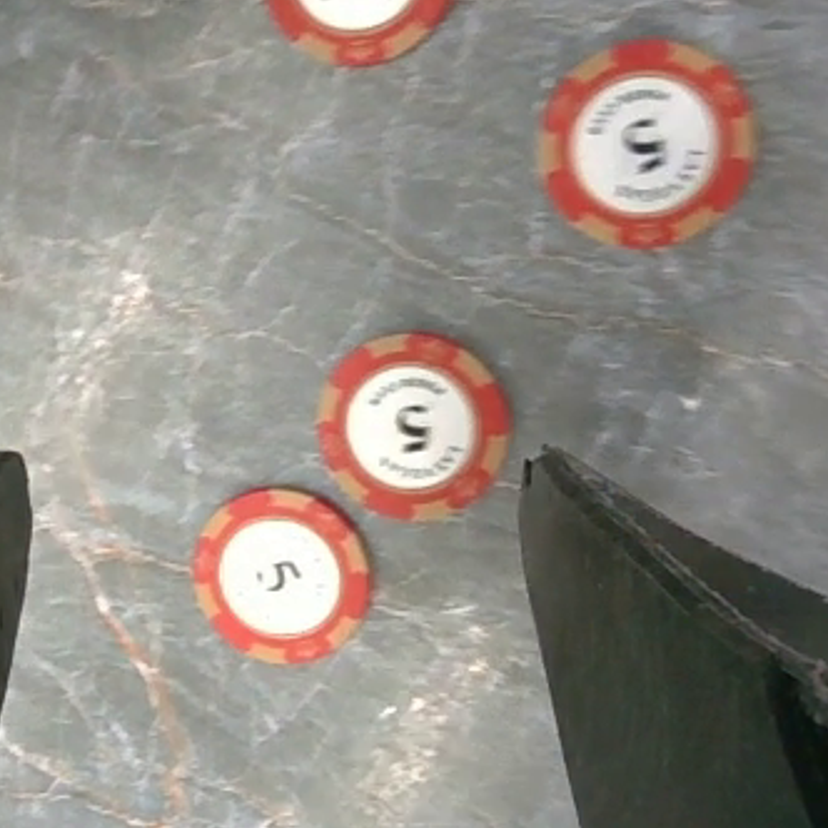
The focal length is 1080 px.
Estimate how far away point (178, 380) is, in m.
0.239
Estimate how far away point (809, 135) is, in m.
0.203
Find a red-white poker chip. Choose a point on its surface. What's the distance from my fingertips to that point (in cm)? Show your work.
Where the fingertips would meet: pixel (272, 469), depth ~ 15.0 cm
Red-white poker chip: pixel (278, 557), depth ~ 23.6 cm
Forward = object depth - fingertip depth = 23.6 - 15.0 = 8.6 cm
Right of the fingertips ~ 0.0 cm
Down from the fingertips ~ 2.9 cm
Straight-line distance = sqrt(forward**2 + right**2 + down**2) = sqrt(8.6**2 + 0.0**2 + 2.9**2) = 9.1 cm
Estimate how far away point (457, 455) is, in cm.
22.4
